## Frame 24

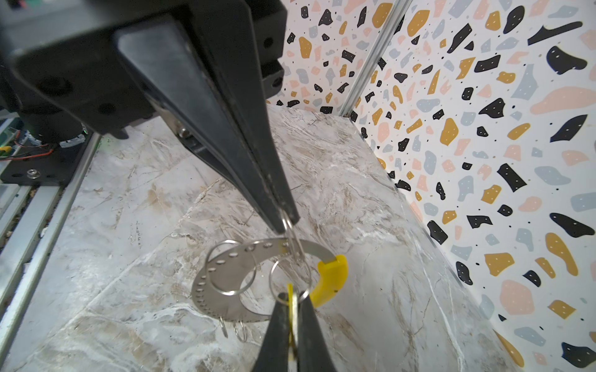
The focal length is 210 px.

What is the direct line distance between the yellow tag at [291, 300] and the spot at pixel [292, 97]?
roughly 781 mm
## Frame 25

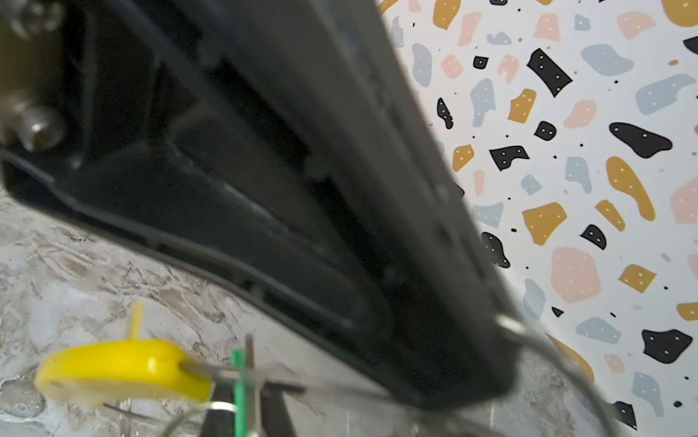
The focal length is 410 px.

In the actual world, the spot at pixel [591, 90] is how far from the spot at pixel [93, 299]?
About 553 mm.
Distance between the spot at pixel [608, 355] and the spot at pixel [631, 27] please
~337 mm
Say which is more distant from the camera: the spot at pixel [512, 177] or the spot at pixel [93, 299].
It's the spot at pixel [512, 177].
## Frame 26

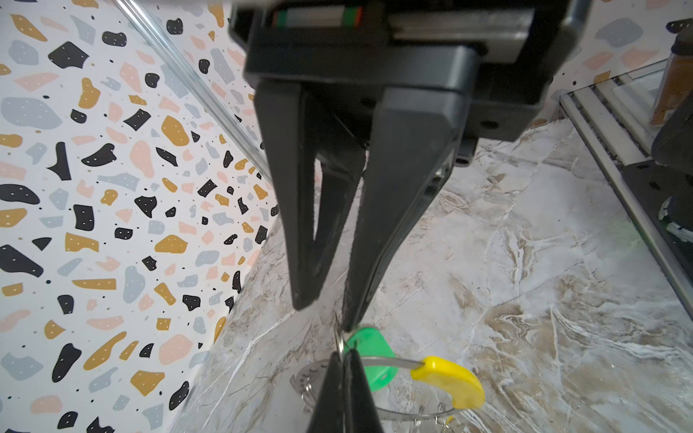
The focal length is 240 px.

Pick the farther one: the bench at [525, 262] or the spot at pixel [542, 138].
The spot at pixel [542, 138] is further.
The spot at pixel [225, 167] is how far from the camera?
Its depth is about 673 mm.
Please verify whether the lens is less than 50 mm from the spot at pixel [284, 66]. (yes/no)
No.
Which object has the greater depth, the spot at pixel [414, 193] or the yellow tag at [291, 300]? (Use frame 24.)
That would be the spot at pixel [414, 193].
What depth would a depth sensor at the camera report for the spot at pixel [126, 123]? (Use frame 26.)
Looks like 503 mm.
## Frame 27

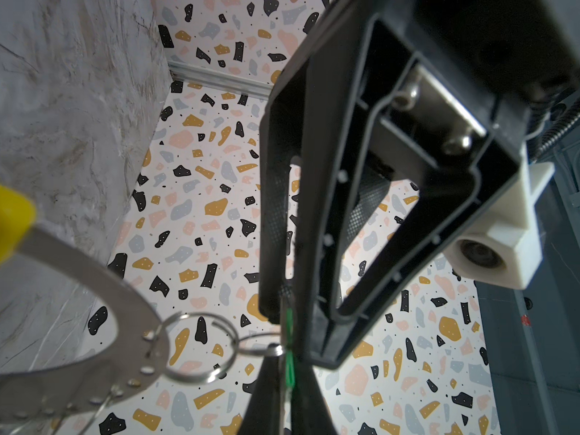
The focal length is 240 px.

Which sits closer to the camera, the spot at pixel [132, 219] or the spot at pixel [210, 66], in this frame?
That would be the spot at pixel [132, 219].
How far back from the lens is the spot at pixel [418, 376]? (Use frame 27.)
That's 603 mm.
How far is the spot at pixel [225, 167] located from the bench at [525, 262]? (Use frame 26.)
~700 mm
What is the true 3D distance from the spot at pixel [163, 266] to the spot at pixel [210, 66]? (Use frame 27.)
Looks like 542 mm.
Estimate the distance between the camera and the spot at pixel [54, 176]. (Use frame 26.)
Roughly 409 mm from the viewpoint.
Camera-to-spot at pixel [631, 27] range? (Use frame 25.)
About 480 mm.
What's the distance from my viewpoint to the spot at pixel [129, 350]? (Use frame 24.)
Maybe 235 mm.
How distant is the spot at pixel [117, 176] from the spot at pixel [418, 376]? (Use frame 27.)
The distance is about 796 mm.
